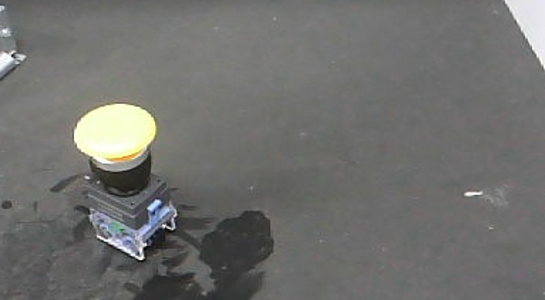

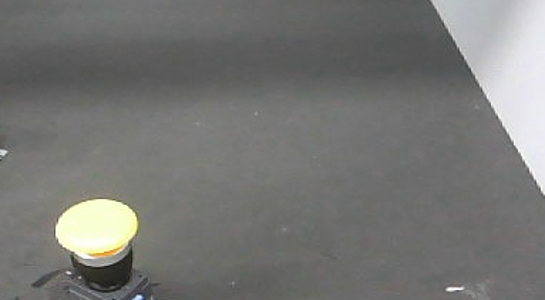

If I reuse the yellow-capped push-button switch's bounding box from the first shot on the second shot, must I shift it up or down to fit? Down
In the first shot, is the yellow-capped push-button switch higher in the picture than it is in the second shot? Yes
